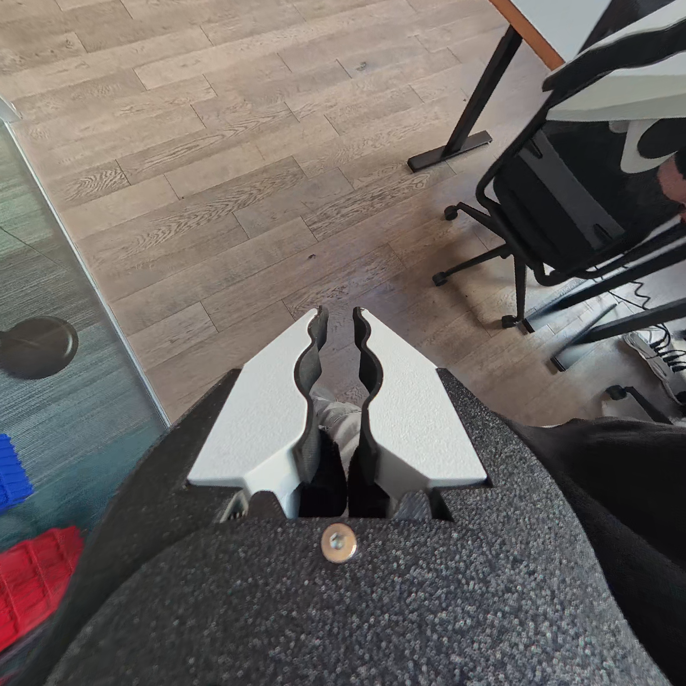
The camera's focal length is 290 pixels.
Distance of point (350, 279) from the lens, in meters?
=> approximately 1.35 m
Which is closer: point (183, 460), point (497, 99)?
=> point (183, 460)
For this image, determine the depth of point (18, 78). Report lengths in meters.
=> approximately 1.39 m
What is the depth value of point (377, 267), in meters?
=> approximately 1.38 m
